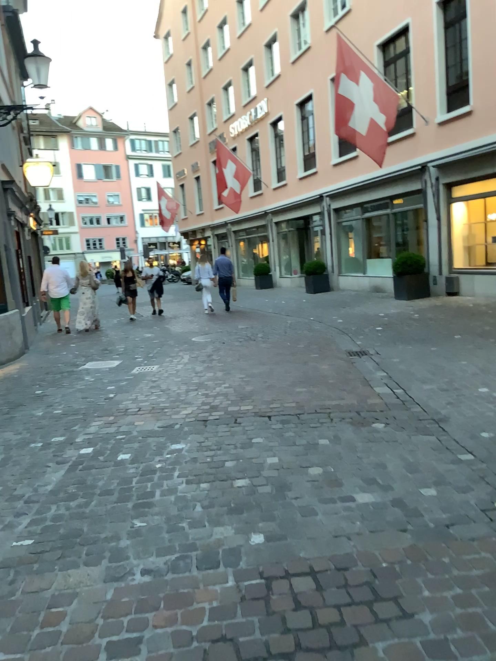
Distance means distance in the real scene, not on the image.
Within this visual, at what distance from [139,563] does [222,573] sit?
40 cm

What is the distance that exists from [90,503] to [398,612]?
1.83m

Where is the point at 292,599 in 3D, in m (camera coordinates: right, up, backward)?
(0.17, -1.06, -2.11)

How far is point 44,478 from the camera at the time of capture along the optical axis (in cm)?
361

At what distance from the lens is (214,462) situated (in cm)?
359

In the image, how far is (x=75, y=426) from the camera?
186 inches

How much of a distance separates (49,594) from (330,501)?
143 centimetres

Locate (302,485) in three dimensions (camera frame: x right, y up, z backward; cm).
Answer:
(32, -93, -314)

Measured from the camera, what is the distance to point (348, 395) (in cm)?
498

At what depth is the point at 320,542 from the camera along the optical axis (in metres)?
2.51

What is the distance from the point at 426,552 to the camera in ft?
7.77

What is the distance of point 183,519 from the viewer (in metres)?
2.83

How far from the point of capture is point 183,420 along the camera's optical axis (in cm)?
460

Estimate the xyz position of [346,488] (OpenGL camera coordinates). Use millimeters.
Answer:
(554, -920, -3068)

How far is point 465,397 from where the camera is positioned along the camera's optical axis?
4.60m

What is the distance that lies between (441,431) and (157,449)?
202 centimetres

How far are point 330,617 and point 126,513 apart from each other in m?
1.35
